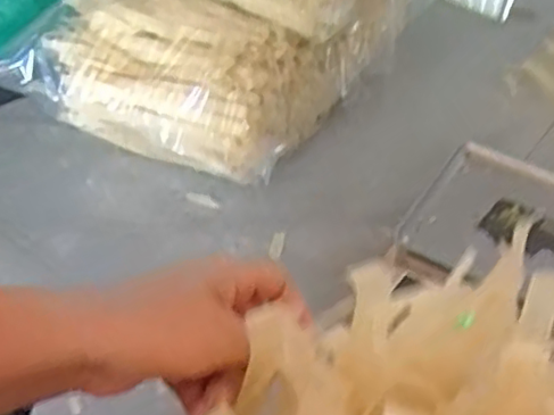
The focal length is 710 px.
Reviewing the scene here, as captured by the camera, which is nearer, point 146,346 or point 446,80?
point 146,346

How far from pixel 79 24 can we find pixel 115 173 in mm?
233

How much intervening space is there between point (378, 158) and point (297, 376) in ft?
2.95

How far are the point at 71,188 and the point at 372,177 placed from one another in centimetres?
49.0

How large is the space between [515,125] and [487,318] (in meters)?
1.02

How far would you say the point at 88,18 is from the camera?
109.3cm

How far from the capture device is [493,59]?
1403mm

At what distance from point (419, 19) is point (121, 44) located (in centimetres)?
63.4

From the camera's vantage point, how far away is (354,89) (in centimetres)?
124.5

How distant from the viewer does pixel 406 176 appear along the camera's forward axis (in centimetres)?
114.8

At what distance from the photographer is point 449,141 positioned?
113.5 cm

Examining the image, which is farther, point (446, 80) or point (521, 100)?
point (521, 100)

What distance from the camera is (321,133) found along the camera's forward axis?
120.9cm

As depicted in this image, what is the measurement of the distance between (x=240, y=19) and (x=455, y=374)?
2.512ft

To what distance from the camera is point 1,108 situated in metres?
1.23

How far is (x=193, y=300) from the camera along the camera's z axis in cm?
32.5

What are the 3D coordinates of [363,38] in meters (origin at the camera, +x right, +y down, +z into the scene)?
(0.145, -0.284, 1.198)

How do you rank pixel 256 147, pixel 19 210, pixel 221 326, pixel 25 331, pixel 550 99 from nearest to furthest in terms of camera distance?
pixel 25 331, pixel 221 326, pixel 256 147, pixel 19 210, pixel 550 99

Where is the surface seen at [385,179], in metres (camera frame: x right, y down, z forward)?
(0.177, -0.046, 1.158)

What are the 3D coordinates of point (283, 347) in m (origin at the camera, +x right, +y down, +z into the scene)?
(0.003, 0.061, 0.306)

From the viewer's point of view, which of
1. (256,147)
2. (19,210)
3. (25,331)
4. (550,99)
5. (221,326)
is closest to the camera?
(25,331)

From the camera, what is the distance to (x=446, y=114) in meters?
1.15
